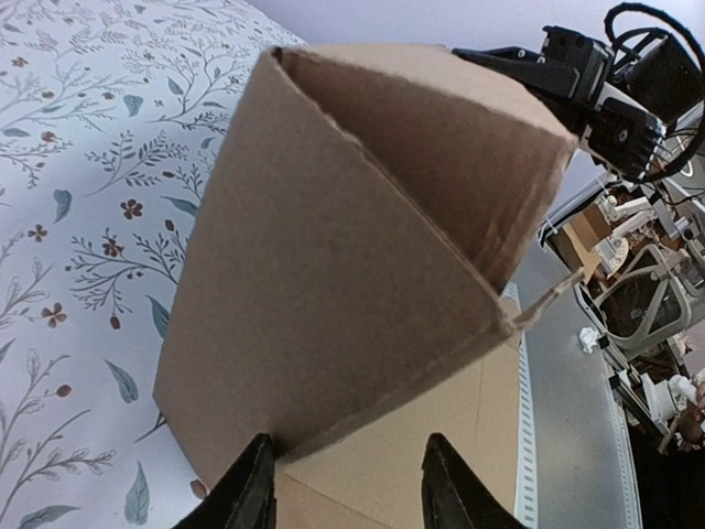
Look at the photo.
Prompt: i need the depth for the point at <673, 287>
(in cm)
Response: 124.4 cm

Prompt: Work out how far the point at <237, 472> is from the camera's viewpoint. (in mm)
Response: 76 mm

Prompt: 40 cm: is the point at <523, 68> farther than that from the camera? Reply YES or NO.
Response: NO

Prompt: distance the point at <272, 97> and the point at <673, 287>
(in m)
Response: 1.885 m

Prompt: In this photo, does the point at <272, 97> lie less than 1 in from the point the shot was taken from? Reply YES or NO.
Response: NO

